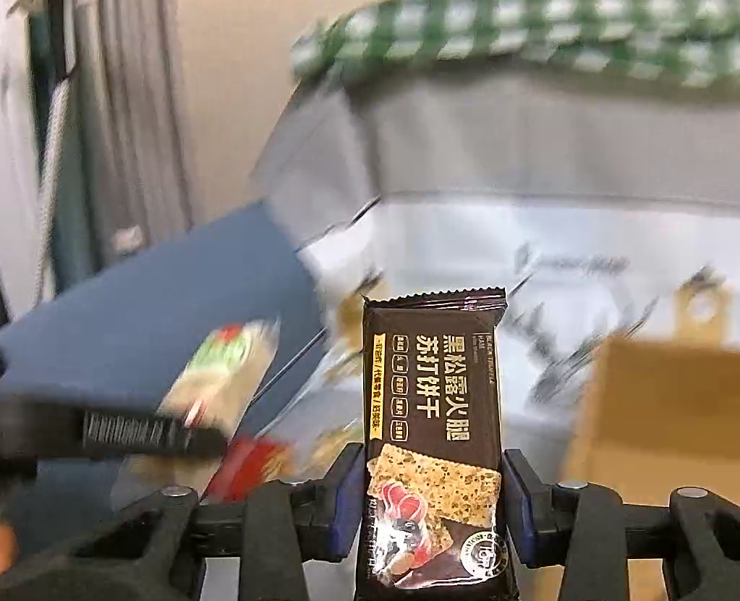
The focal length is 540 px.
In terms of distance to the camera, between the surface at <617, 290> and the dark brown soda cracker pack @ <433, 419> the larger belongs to the surface at <617, 290>.
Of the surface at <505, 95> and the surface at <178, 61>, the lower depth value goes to the surface at <505, 95>.
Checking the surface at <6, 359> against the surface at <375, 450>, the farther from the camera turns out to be the surface at <6, 359>.
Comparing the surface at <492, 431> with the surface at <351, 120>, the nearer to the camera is the surface at <492, 431>.
